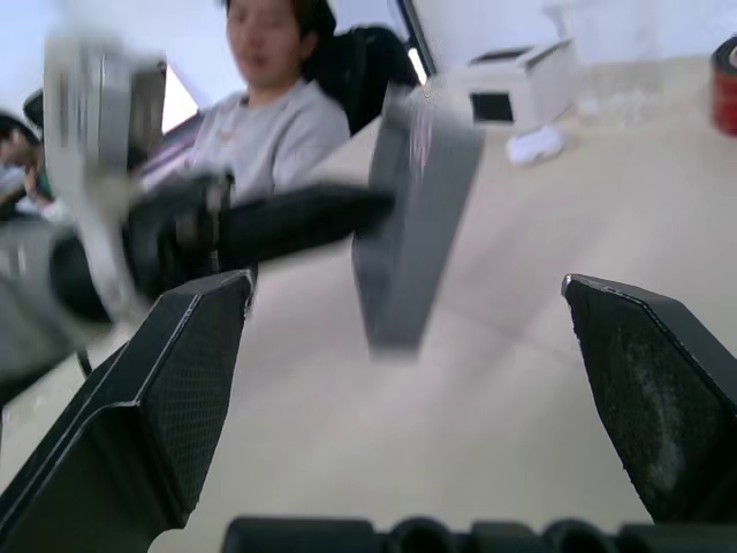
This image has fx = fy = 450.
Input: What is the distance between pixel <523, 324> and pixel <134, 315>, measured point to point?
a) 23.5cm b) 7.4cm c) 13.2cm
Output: a) 23.5cm
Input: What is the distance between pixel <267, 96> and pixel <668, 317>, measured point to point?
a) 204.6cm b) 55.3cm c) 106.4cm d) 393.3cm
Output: c) 106.4cm
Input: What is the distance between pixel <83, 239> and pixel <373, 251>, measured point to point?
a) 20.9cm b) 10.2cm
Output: b) 10.2cm
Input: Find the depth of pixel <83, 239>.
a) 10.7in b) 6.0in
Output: b) 6.0in
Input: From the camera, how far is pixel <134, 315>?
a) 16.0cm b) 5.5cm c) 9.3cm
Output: a) 16.0cm
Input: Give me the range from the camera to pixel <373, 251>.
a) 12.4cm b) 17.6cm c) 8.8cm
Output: b) 17.6cm
